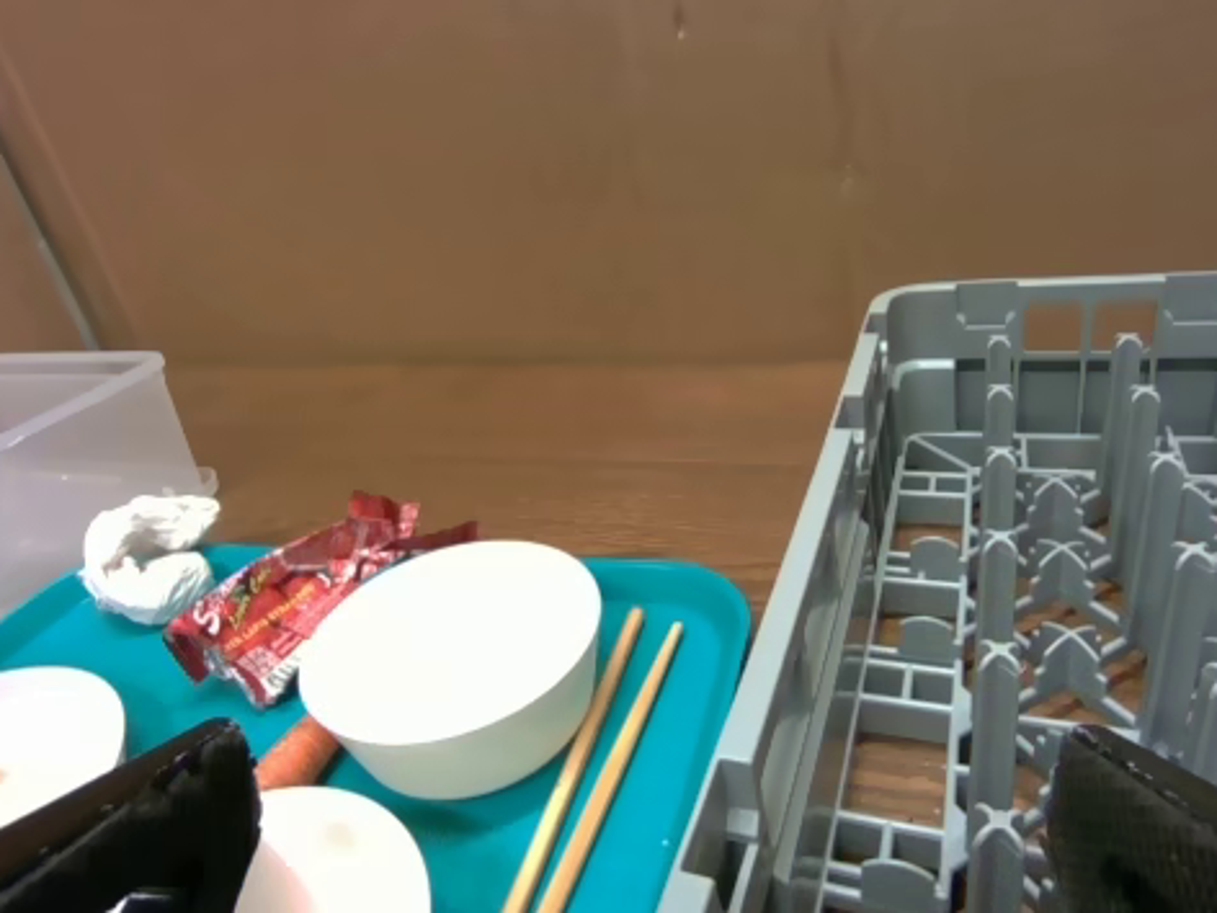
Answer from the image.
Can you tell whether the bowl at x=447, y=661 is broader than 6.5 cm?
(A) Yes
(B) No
A

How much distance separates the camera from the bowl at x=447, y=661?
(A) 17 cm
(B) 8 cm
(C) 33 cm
C

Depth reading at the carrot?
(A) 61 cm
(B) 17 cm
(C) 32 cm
C

